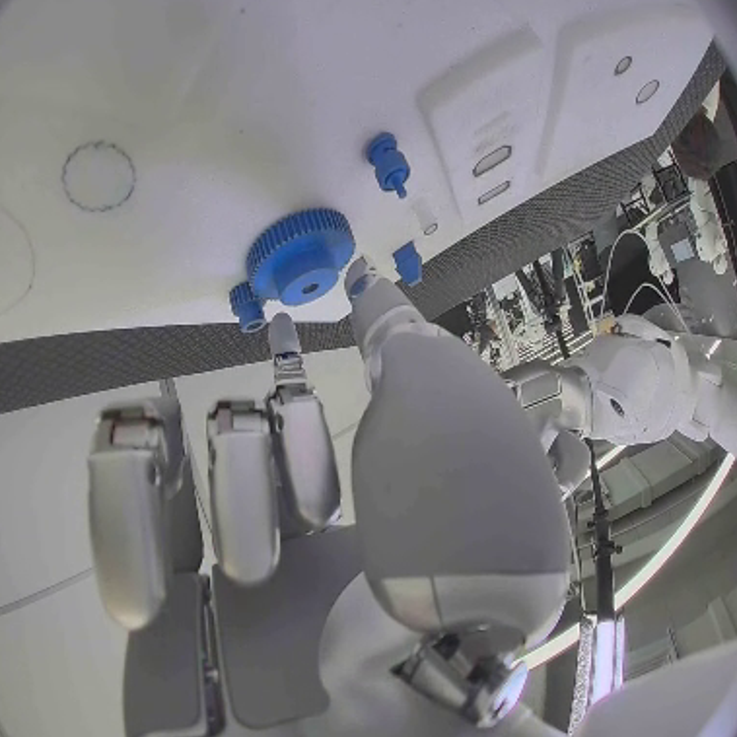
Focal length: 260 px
What's the camera's distance to the spot at pixel (448, 104)? [m] 0.08
What's the depth to the spot at pixel (298, 265)? [m] 0.13
Can you tell me whether the gear at (298, 257) or the spot at pixel (405, 139) is closer to the camera? spot at pixel (405, 139)
In the actual world, the gear at (298, 257) is how far from the spot at pixel (559, 306)? [m] 0.75
What is the distance between the camera and the spot at pixel (559, 306)? [m] 0.62
For the log: distance between the spot at pixel (405, 139) and the spot at pixel (298, 265)? [m] 0.07
Need to know how much deeper the spot at pixel (312, 195) is than the spot at pixel (162, 234). [m] 0.03
The spot at pixel (234, 150) — depth? [m] 0.07
